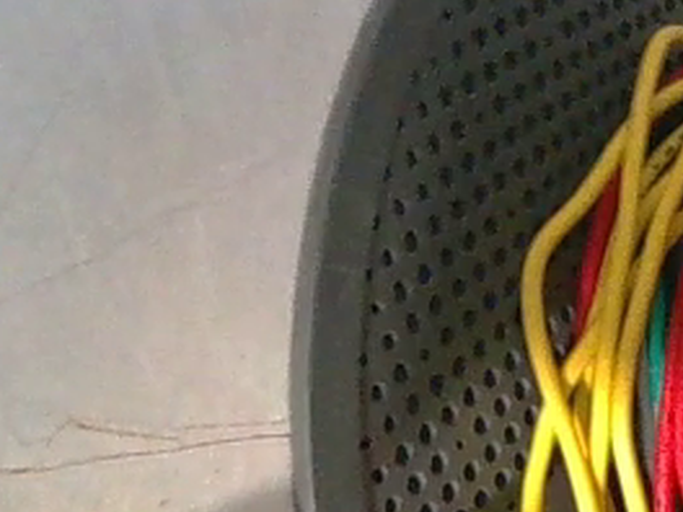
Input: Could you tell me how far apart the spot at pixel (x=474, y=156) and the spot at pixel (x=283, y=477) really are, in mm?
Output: 46 mm or so.
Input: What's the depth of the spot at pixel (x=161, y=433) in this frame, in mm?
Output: The depth is 110 mm.
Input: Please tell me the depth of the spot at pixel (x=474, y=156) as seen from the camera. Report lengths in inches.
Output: Roughly 5.1 in.
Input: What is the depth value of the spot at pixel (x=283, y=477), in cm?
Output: Roughly 11.9 cm from the viewpoint.
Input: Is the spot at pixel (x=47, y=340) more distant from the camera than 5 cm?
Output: yes
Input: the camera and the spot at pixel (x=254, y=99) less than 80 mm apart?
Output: no
